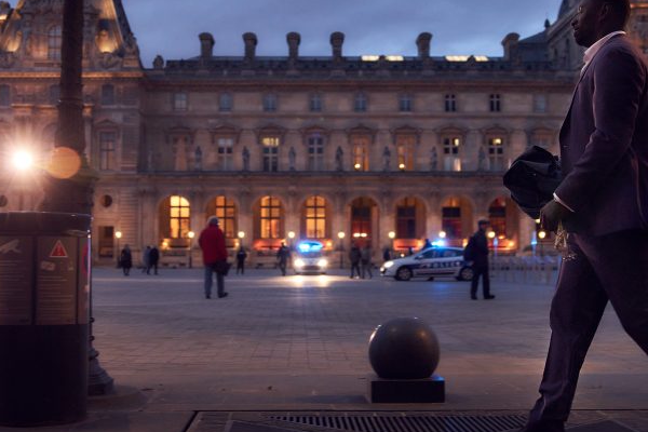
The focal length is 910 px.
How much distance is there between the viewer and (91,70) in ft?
185

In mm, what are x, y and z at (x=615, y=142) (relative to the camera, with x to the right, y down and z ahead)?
(1324, -337, 4097)

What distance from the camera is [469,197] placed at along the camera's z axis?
58.3 metres

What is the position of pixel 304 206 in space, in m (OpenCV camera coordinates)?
(-1.30, -0.61, 59.28)

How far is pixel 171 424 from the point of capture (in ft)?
17.5

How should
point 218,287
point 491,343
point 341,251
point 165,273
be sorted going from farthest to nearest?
1. point 341,251
2. point 165,273
3. point 218,287
4. point 491,343

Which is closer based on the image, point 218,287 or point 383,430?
point 383,430

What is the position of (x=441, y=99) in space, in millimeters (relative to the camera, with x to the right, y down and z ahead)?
(7767, -7699, 59737)

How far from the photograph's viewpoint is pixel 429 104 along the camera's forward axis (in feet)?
196

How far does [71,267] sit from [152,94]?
55279 millimetres

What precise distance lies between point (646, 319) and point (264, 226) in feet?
186

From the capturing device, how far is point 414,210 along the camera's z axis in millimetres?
60440

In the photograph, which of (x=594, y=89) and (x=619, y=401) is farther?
(x=619, y=401)

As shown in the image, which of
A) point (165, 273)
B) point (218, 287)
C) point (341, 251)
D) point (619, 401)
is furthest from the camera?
point (341, 251)

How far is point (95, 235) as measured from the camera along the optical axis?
186 ft

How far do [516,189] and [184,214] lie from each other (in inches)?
2174

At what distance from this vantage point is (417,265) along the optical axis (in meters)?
34.1

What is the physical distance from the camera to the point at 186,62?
201 ft

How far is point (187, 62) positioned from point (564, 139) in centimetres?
5835

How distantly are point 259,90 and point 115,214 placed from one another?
1227 centimetres

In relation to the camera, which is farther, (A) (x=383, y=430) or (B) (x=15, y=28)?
(B) (x=15, y=28)

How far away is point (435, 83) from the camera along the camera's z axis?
59.5 meters

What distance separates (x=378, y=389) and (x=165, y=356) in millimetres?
3564
